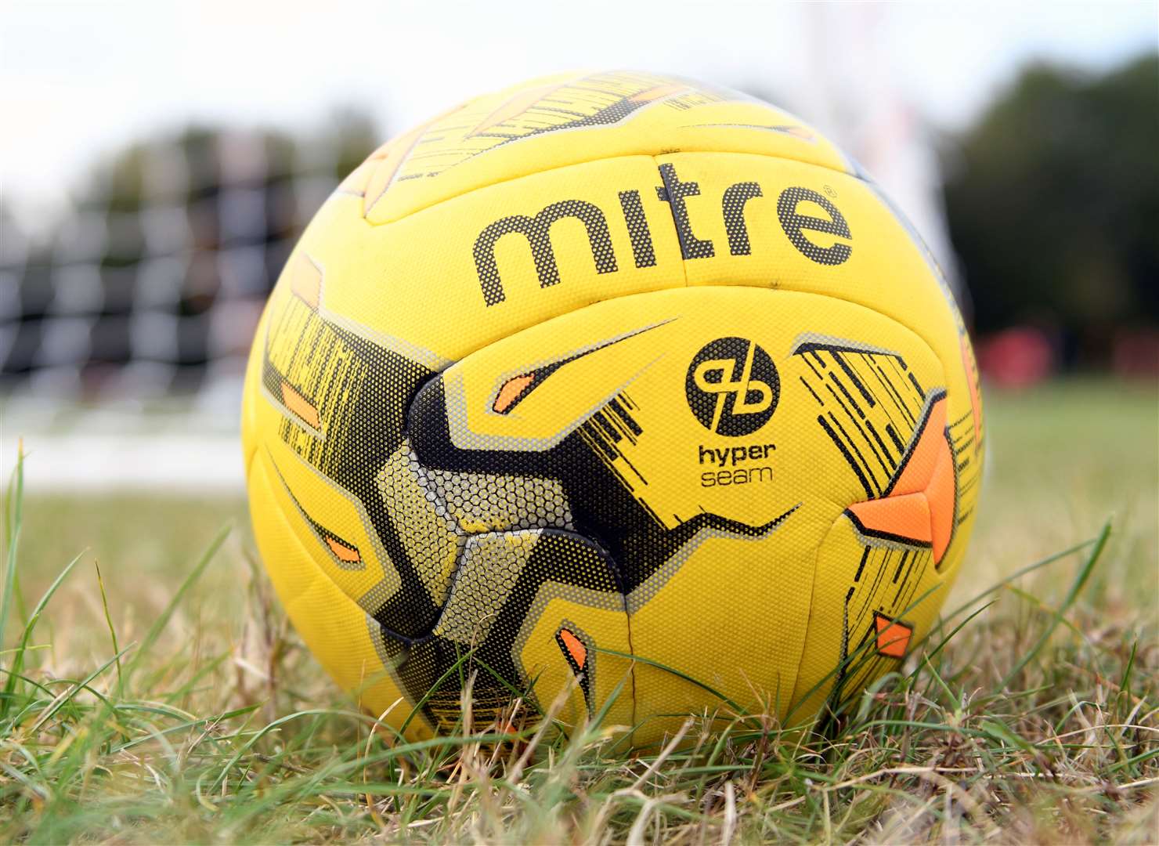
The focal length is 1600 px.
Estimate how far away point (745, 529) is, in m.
0.47
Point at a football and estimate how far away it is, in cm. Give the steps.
Location: (613, 413)
Edges: (243, 420), (978, 413)
Size in the image = sqrt((978 - 243)^2 + (420 - 413)^2) = 735 px
Physical size: about 22.0 cm
Distance from the camera = focal length * physical size / size in the image = 1600 * 22.0 / 735 = 47.9 cm
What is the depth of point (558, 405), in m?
0.46
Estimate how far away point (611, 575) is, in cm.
46.4
